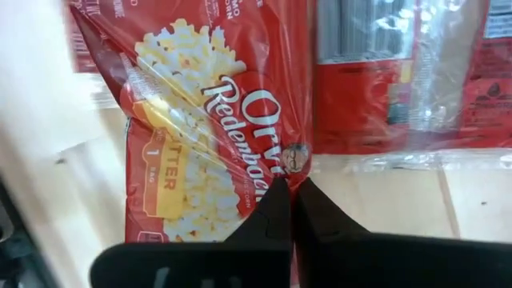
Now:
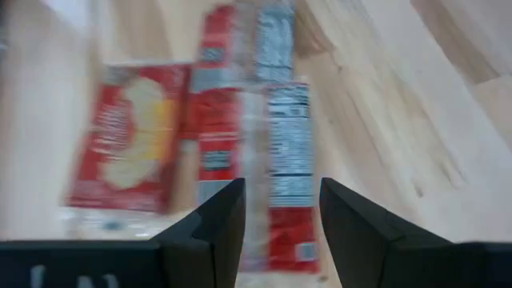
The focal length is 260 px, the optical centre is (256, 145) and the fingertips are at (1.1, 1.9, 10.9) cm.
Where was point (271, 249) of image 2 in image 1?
[466, 114]
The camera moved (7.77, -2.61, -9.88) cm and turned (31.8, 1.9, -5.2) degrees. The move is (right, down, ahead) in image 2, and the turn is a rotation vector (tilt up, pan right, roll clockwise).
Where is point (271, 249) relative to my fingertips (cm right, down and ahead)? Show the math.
Same point in image 1: (466, 114)
Lens distortion: small
Without the rotation = (466, 114) rotated by (-31.8, -1.9, 5.2) degrees = (470, 287)
Disparity in x = 470 - 271 = 199 px
Pixels from centre = 470 - 256 = 214 px
Depth = (focal length * move right - pixels from centre * move ahead) / disparity = (260 * 7.77 - 214 * (-9.88)) / 199 = (2020.2 - (-2114.32)) / 199 = 4134.52 / 199 = 20.8 cm
Right of the camera = (x - centre x) * depth / focal length = (271 - 256) * 20.8 / 260 = 1.2 cm
Down from the camera = (y - centre y) * depth / focal length = (249 - 145) * 20.8 / 260 = 8.3 cm
Offset = (right, down, depth) - fingertips = (1.2, 8.3, 20.8) - (1.1, 1.9, 10.9) = (0.1, 6.4, 9.9) cm
Between the fingers? no
